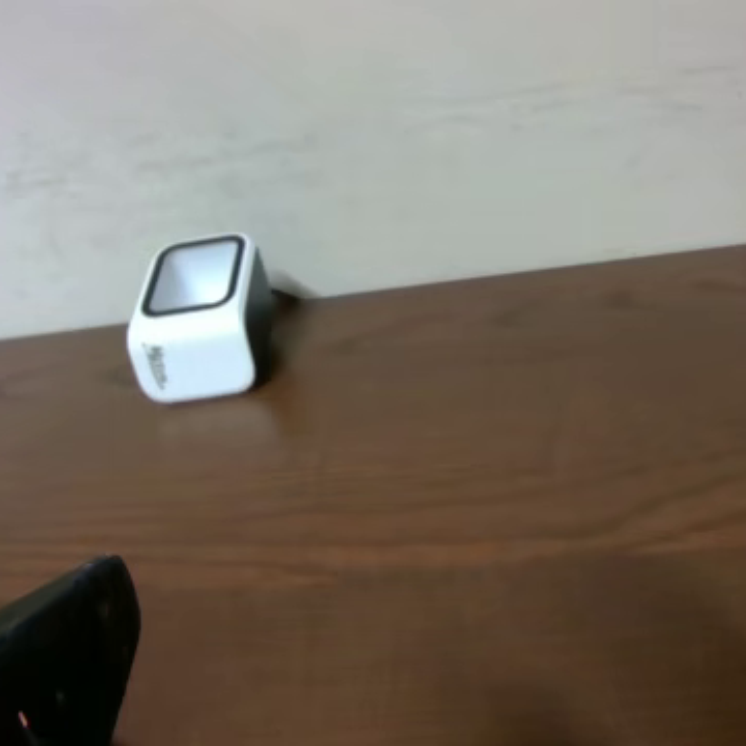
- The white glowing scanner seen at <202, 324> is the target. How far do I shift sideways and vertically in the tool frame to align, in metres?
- It's 0.180 m left and 0.089 m down in the gripper's frame.
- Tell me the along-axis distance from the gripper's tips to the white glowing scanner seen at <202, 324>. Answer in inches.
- Still 13.9 in.
